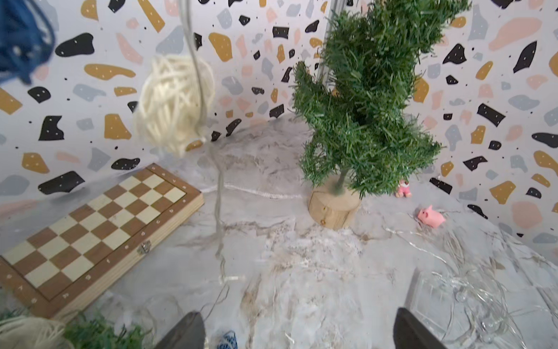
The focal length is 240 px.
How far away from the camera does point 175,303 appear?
1.093ft

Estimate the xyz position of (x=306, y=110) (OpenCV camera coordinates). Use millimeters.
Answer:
(36, -75, 306)

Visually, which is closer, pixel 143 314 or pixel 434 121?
pixel 143 314

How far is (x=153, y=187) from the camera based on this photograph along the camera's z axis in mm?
436

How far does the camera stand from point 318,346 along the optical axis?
0.30 meters

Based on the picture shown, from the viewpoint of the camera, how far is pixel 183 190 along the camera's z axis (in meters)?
0.44

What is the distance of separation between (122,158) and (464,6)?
1.907ft

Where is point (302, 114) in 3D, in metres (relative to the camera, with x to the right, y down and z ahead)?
(0.032, -0.072, 0.310)

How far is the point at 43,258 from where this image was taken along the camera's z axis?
1.101 ft

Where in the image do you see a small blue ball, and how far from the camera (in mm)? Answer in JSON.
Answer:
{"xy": [227, 347], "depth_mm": 297}

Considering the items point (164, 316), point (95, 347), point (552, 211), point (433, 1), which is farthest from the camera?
point (552, 211)

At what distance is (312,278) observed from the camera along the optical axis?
0.37 m

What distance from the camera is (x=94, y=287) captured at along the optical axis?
1.043 ft

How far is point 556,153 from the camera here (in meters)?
0.42

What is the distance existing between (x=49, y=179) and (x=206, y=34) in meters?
0.36

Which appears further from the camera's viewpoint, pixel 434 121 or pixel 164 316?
pixel 434 121

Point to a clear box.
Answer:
(439, 297)

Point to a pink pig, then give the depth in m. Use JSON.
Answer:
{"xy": [430, 217], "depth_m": 0.458}

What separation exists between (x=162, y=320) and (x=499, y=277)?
0.56 meters

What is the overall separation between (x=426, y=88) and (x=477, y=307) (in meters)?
0.45

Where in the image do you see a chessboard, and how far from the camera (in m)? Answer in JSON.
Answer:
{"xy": [98, 234], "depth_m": 0.365}
